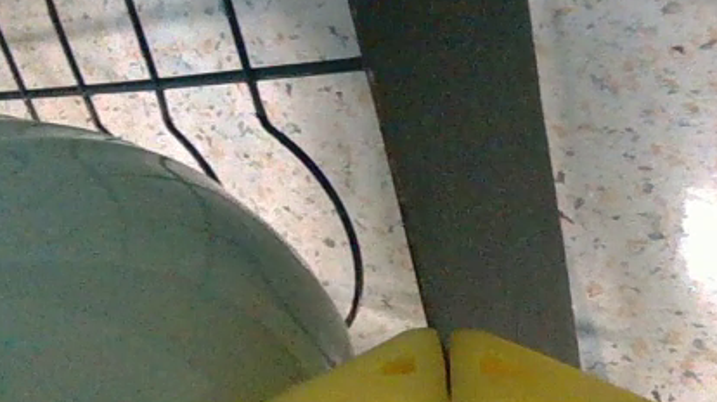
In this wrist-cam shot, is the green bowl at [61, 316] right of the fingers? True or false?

false

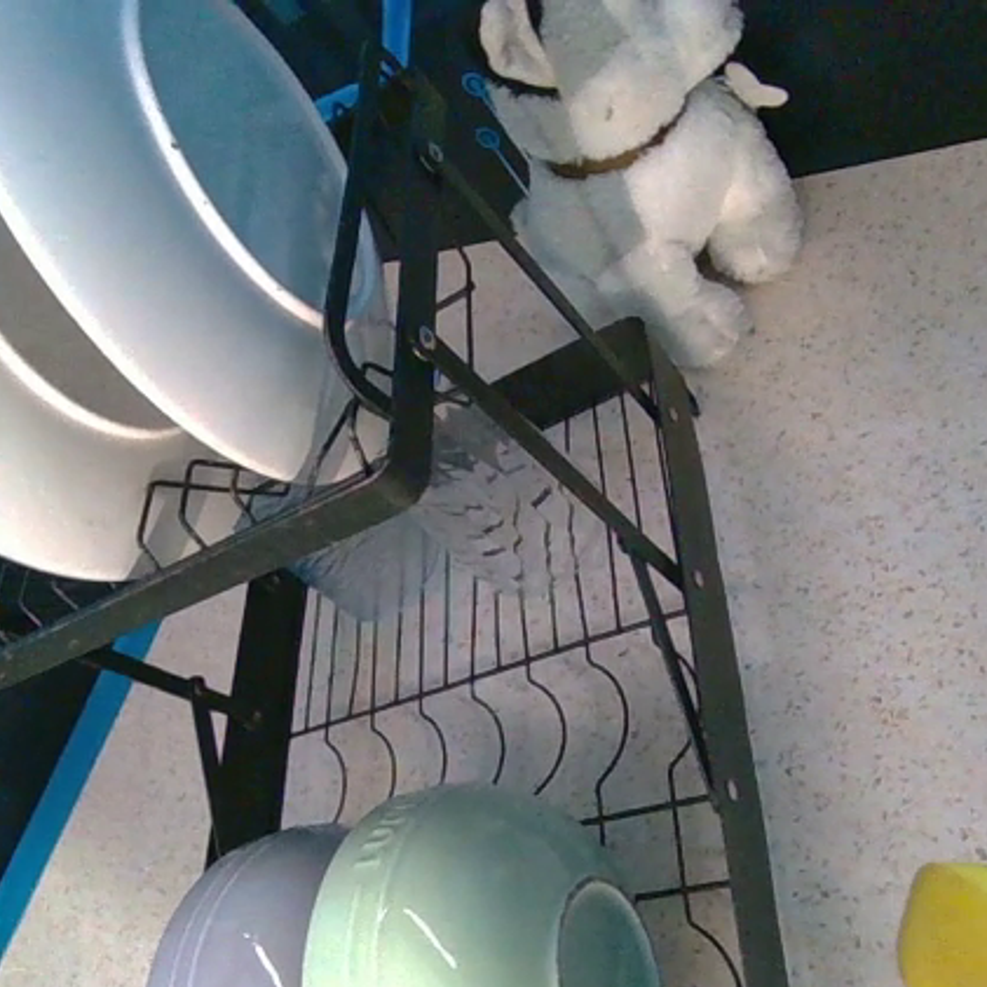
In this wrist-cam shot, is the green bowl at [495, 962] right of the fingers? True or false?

true

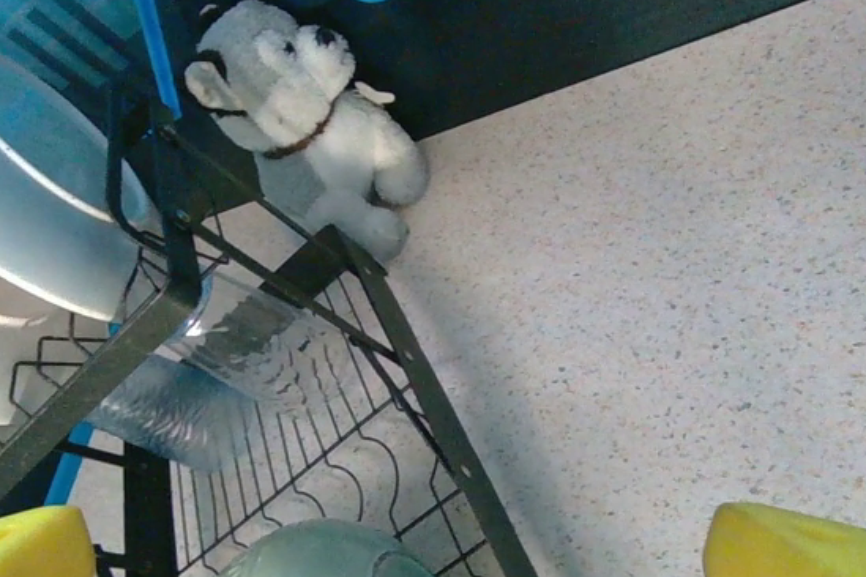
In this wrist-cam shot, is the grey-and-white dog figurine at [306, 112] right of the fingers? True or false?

false

